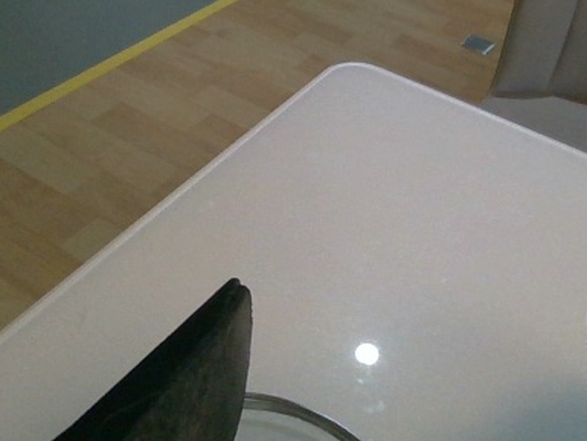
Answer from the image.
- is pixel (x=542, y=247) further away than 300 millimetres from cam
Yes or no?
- yes
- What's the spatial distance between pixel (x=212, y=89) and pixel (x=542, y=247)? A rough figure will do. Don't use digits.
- one thousand six hundred ten millimetres
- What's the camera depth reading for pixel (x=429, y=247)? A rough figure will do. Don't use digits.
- five hundred forty-five millimetres
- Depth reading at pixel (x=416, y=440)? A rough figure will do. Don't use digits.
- four hundred sixteen millimetres
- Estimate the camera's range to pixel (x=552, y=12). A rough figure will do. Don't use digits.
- one thousand one hundred twenty-seven millimetres
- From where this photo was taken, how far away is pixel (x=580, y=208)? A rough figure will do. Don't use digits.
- five hundred ninety millimetres
